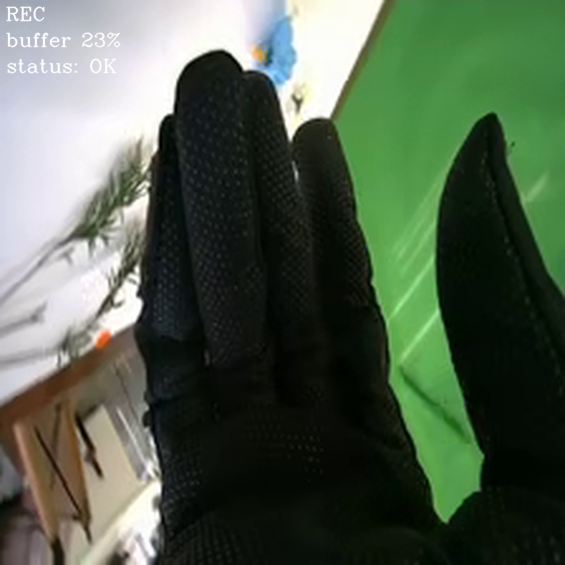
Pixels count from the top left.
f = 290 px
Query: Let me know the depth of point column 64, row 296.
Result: 0.187 m
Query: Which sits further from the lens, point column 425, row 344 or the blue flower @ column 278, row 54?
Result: Point column 425, row 344
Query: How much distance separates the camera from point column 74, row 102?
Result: 0.134 m
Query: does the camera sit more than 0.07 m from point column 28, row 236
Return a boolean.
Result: True
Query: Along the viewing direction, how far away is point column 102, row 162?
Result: 0.162 m
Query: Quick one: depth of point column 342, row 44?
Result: 0.344 m
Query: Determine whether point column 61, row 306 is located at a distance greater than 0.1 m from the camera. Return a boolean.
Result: True
